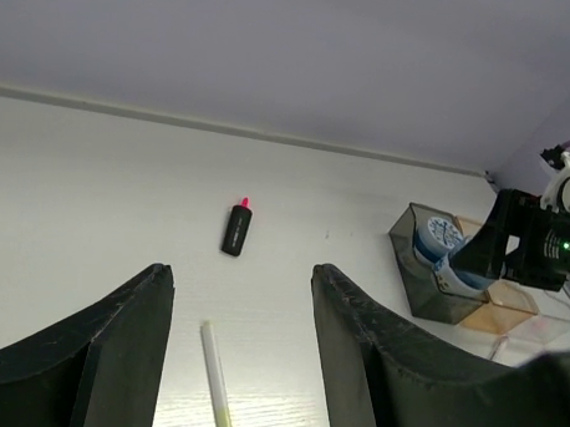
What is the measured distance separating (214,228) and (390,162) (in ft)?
1.400

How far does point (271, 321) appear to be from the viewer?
0.549m

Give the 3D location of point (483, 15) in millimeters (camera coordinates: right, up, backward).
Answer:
(302, 302, -759)

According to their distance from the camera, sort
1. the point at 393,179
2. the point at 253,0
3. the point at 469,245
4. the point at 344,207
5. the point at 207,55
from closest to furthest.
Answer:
the point at 469,245 < the point at 253,0 < the point at 207,55 < the point at 344,207 < the point at 393,179

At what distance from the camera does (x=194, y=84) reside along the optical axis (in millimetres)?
720

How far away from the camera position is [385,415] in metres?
0.065

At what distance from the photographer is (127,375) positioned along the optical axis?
0.325ft

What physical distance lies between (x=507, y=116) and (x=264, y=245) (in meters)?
0.601

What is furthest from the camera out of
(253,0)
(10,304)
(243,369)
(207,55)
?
(207,55)

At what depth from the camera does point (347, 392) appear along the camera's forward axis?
0.092 meters

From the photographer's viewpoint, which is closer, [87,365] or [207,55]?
[87,365]

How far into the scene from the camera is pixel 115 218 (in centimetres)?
55.0

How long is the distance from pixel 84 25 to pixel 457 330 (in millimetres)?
636

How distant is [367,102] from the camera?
836 mm

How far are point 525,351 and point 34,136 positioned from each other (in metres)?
0.723

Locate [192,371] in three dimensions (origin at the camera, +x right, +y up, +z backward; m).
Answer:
(-0.091, -0.154, -0.468)

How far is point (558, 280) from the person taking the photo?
0.507 meters

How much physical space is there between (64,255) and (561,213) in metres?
0.502

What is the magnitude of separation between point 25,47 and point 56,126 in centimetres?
11.0

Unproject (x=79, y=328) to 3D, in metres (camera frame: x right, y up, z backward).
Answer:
(-0.040, -0.022, -0.091)

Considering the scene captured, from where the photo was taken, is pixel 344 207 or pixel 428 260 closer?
pixel 428 260

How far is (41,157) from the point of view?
56.3 cm

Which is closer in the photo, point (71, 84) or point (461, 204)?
point (71, 84)
